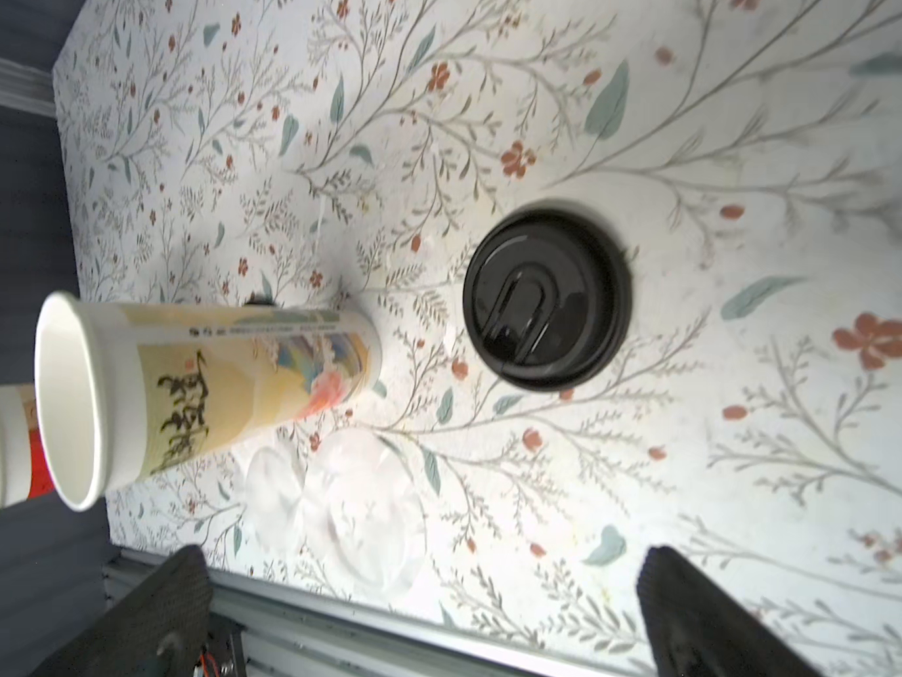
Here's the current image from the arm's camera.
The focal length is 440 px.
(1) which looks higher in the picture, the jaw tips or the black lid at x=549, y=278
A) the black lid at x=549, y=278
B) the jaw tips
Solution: A) the black lid at x=549, y=278
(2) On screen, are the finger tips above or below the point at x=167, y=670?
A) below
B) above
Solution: B) above
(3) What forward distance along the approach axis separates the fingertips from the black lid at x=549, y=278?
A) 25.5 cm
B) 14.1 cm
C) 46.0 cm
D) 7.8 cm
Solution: B) 14.1 cm
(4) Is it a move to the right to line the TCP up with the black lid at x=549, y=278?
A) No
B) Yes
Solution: B) Yes
